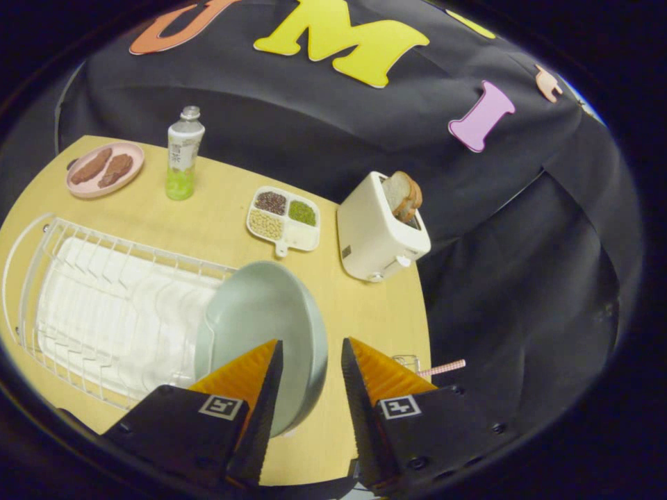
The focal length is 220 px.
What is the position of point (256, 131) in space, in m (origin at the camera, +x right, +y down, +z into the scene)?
(-0.197, -0.365, 0.490)

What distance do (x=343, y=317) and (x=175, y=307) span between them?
0.307 metres

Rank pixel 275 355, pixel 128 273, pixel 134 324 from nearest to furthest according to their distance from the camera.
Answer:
pixel 275 355 → pixel 134 324 → pixel 128 273

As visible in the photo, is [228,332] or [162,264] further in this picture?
[162,264]

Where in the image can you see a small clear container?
(406, 361)

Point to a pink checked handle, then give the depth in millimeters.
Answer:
[444,368], 266 millimeters

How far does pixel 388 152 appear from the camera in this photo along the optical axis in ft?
1.875

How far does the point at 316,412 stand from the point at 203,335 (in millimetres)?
237

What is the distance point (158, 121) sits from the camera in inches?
14.08

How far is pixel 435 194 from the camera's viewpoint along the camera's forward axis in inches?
27.26

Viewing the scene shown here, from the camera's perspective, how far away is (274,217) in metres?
0.460

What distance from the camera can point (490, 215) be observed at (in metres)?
0.744

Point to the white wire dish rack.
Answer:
(72, 236)

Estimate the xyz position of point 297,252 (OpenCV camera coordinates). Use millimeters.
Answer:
(-75, 6, 457)

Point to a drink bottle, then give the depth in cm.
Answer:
(183,153), 27.8 cm

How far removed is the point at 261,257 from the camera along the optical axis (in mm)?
399

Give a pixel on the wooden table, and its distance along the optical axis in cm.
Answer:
[371,312], 46.6 cm

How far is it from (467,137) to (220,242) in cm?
73.3

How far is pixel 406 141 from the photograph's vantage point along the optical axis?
1.761 feet

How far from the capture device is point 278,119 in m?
0.469

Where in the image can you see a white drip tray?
(121, 312)

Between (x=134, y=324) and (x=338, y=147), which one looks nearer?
(x=134, y=324)

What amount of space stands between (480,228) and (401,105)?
64.3 cm
